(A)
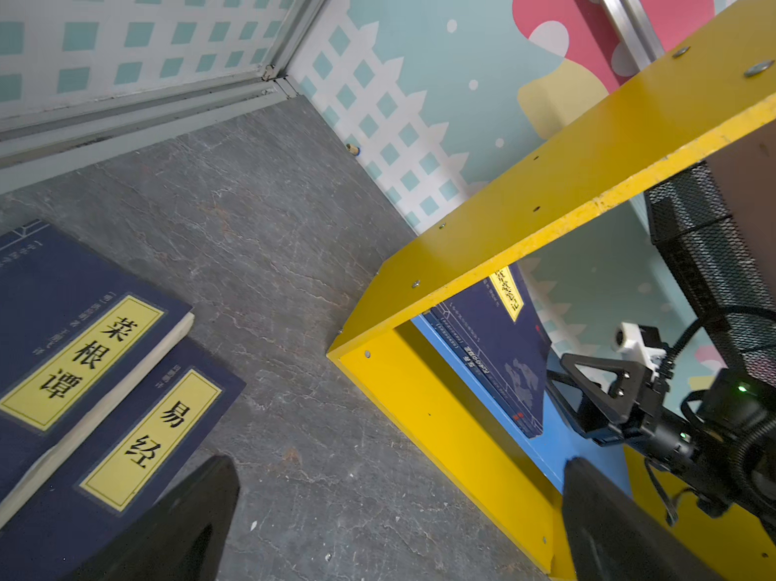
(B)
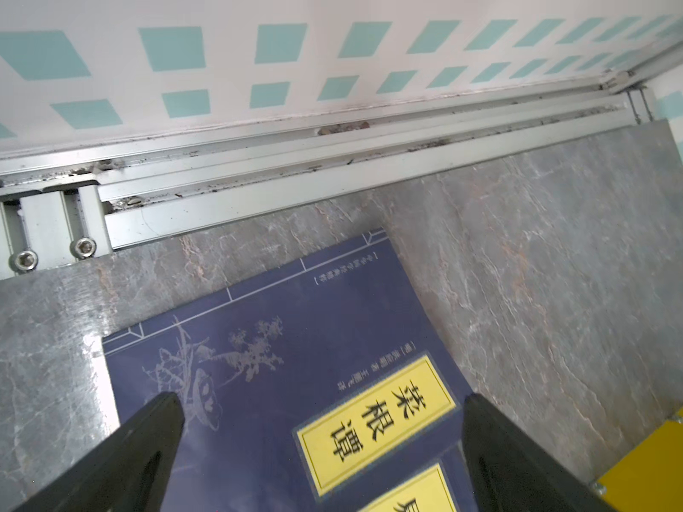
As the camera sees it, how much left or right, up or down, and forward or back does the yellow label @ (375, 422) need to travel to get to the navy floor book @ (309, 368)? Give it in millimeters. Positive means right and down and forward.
-38, -27, +4
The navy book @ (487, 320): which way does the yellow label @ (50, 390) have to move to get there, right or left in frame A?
right
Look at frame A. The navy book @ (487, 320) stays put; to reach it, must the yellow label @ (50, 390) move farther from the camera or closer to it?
farther
